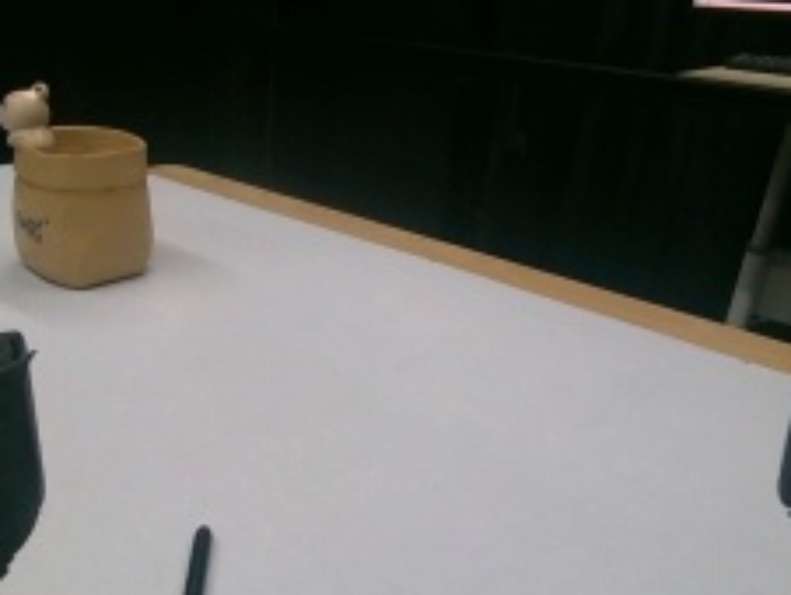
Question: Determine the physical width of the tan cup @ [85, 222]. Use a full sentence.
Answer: To fit around the tan cup @ [85, 222], the fingers should spread 7.2 cm.

